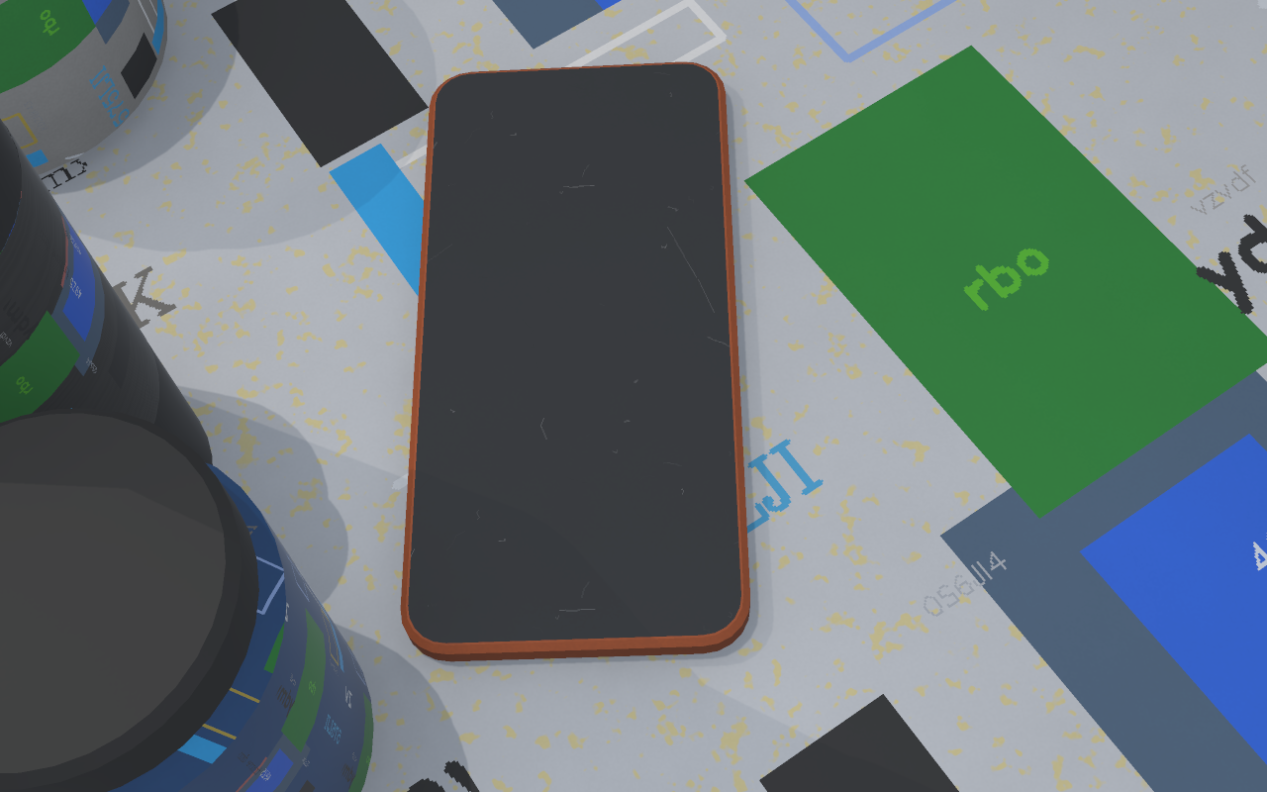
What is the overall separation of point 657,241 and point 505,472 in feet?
0.232

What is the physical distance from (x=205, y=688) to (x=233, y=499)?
0.041 m

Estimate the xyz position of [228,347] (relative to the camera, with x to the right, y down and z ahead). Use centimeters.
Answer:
(-10.0, -1.2, 39.7)

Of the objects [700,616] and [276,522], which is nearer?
[700,616]

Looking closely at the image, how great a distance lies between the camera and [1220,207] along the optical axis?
1.308 ft

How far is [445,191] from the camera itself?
405mm

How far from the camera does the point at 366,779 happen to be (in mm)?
345

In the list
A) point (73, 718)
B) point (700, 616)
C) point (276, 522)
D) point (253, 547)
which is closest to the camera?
point (73, 718)

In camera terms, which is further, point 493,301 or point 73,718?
point 493,301

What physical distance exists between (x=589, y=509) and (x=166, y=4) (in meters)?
0.200

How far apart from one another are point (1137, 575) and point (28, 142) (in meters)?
0.288

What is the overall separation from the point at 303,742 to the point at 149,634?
0.166 ft

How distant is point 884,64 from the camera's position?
0.425m

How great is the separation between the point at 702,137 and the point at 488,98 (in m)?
0.057

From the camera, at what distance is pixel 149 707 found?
0.819 feet

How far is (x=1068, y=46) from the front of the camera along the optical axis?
425 millimetres

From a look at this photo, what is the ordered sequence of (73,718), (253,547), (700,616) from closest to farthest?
(73,718)
(253,547)
(700,616)

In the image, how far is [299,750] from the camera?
295 mm

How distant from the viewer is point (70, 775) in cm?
24.7

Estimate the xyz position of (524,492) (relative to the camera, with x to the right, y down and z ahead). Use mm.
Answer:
(-25, 22, 365)

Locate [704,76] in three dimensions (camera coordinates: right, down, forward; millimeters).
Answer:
(18, -82, 417)

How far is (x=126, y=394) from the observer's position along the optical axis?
32.7 cm
